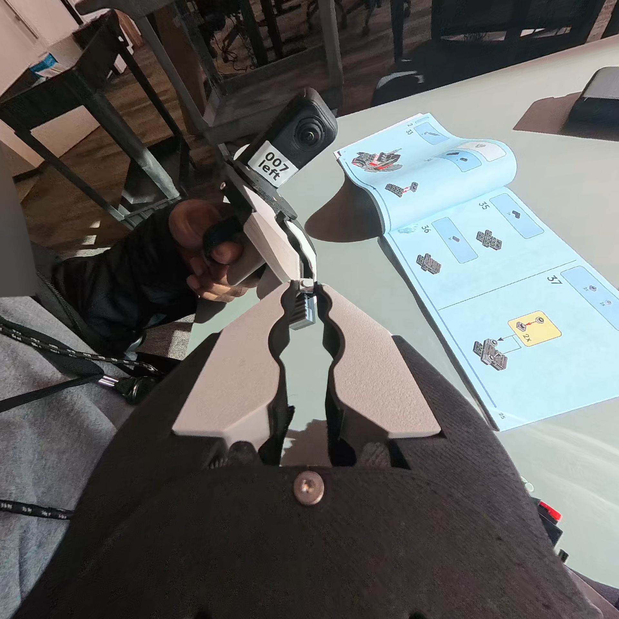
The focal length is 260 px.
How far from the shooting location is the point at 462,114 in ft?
1.073

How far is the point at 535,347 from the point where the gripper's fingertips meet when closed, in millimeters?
178

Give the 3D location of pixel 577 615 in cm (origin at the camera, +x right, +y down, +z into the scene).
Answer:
(4.1, 4.7, 4.0)

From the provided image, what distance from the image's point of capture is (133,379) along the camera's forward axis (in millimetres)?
263

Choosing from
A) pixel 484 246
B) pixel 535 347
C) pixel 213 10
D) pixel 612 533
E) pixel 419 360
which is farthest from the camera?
pixel 213 10

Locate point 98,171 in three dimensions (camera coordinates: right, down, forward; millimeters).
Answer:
(-2026, -1323, 2494)

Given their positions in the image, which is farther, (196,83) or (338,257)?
(196,83)

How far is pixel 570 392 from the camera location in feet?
0.572

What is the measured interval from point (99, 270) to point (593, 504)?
0.449 meters

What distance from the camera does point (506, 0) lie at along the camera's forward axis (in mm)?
815

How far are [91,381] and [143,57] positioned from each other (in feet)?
18.327

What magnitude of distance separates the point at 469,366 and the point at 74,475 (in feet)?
1.044

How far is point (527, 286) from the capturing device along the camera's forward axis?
21.3 cm

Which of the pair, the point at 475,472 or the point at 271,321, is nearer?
the point at 475,472

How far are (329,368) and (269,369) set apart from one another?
0.153 meters

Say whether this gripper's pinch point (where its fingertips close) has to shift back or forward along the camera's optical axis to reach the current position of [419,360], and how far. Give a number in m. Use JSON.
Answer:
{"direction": "back", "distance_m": 0.067}

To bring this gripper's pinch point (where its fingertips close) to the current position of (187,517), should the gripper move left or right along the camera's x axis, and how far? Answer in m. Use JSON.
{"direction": "left", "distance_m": 0.020}

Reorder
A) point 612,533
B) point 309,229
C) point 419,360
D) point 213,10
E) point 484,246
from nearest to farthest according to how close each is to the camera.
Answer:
point 419,360
point 612,533
point 484,246
point 309,229
point 213,10

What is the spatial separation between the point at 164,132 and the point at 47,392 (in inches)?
122.29

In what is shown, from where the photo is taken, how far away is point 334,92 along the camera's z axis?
1.434 m

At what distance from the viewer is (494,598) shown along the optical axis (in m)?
0.039

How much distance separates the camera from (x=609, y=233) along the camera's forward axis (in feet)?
0.701

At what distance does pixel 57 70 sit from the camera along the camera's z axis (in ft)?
4.015

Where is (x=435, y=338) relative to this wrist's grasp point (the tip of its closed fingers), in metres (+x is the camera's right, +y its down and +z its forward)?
(0.106, 0.039, 0.062)

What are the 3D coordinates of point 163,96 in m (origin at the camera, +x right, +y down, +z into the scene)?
(-1.626, -2.365, 2.889)

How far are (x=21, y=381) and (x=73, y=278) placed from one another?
138 millimetres

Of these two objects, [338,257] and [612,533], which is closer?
[612,533]
